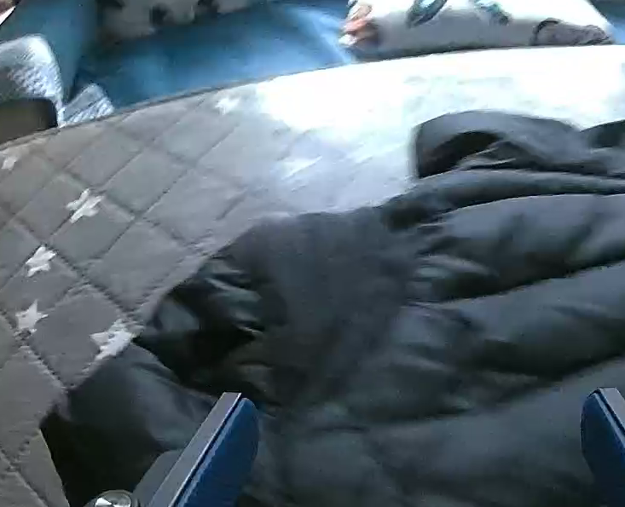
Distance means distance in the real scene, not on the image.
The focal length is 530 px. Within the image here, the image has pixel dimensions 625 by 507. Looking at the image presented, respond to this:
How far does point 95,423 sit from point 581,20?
1.202 metres

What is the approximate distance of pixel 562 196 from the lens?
0.665ft

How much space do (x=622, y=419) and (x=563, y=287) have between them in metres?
0.080

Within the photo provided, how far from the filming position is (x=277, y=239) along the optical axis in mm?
190

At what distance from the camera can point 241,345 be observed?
0.529 feet

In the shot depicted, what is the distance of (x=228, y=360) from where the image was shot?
15.8 cm

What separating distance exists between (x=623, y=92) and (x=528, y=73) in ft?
0.283

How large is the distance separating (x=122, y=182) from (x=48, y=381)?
160 millimetres

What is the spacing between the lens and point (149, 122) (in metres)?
0.420

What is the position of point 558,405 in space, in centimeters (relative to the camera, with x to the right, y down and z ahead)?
(6.7, 4.3, 12.9)

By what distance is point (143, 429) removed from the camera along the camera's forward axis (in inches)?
5.57

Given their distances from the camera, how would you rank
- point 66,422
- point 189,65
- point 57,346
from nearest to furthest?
point 66,422 < point 57,346 < point 189,65

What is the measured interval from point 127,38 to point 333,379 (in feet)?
4.689

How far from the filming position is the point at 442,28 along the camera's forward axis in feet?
3.346

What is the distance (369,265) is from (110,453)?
106mm

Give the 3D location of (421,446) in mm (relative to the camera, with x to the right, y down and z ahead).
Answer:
(27, 51, 129)

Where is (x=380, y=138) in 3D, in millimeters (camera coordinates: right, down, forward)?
(48, -83, 369)

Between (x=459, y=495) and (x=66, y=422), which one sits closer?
(x=459, y=495)

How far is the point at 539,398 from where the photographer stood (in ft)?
0.434

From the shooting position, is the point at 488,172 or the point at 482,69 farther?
the point at 482,69

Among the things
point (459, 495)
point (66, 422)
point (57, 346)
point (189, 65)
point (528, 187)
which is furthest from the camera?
point (189, 65)

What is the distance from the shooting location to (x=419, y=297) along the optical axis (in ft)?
0.552

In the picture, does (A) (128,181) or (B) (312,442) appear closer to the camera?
(B) (312,442)
